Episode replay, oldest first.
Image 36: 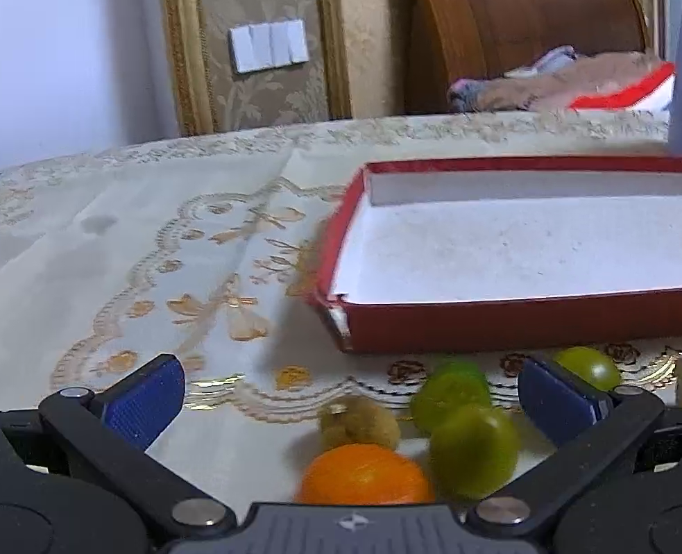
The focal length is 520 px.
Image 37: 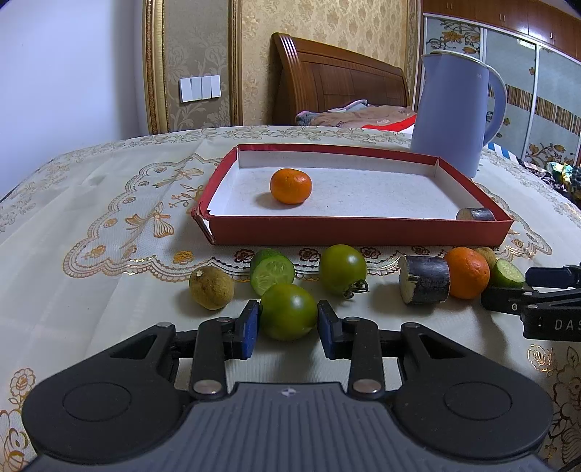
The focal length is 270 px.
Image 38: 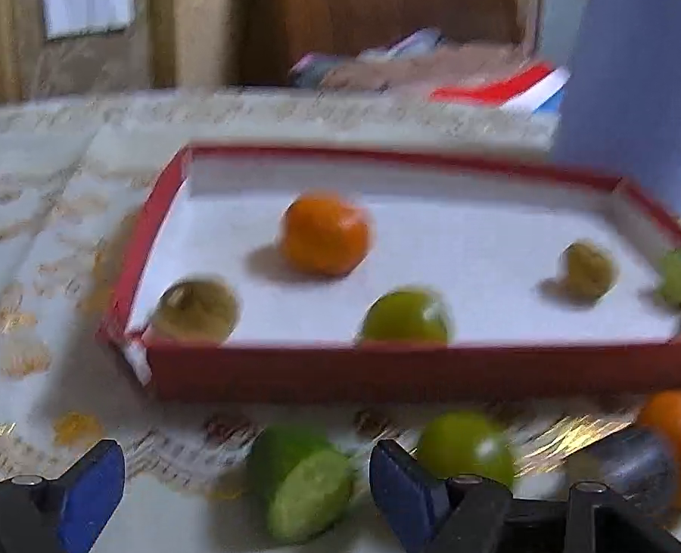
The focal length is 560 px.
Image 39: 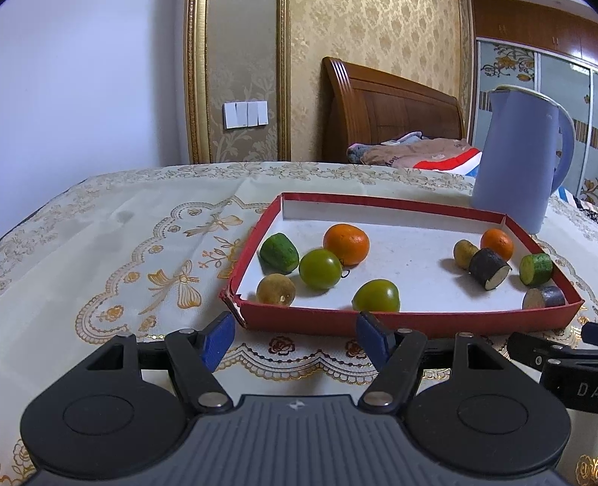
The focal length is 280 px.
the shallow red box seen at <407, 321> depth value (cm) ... 17.0
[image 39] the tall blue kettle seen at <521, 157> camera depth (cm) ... 32.1
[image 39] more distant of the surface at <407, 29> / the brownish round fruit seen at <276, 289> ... surface at <407, 29>
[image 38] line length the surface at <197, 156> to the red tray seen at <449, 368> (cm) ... 21.0
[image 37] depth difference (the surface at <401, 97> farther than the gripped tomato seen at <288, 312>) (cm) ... 200.3
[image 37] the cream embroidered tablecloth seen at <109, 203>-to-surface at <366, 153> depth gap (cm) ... 7.8
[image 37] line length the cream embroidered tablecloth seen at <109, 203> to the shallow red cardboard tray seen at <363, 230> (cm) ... 30.3
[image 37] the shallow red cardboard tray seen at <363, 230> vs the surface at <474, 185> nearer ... shallow red cardboard tray seen at <363, 230>
